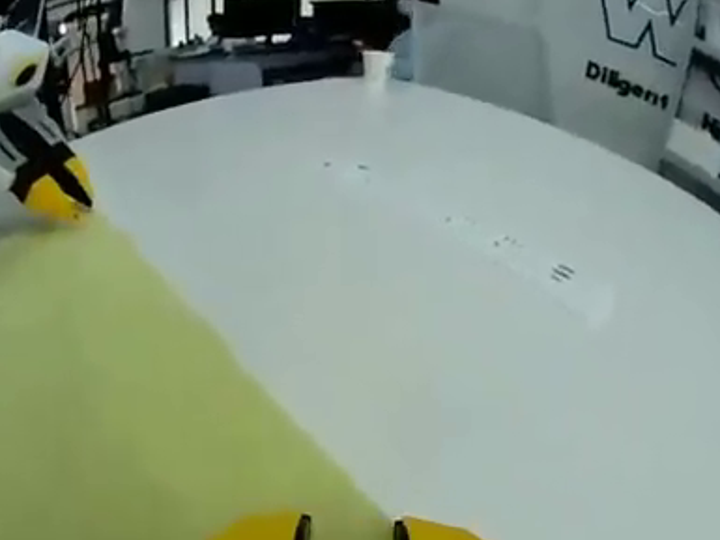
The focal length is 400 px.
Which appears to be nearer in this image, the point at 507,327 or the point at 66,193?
the point at 507,327

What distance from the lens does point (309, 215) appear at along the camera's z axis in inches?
11.14

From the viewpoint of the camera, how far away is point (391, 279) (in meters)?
0.225

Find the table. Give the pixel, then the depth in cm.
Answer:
(565, 430), 14.6 cm

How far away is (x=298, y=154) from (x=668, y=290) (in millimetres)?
368

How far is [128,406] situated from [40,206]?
220 mm

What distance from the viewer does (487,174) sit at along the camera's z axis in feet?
1.279

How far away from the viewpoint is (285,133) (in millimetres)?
462

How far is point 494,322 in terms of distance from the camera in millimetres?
201

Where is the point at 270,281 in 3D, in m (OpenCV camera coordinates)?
(-0.050, 0.006, 0.217)

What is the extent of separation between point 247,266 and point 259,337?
0.062 metres

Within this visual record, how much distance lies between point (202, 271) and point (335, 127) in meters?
0.334

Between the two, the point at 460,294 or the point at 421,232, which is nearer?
the point at 460,294

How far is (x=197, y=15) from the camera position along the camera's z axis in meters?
4.828

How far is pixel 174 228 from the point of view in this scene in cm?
26.4

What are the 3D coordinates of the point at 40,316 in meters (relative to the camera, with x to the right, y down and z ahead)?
(-0.185, 0.018, 0.175)

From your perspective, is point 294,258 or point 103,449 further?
point 294,258

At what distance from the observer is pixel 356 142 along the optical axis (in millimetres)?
438
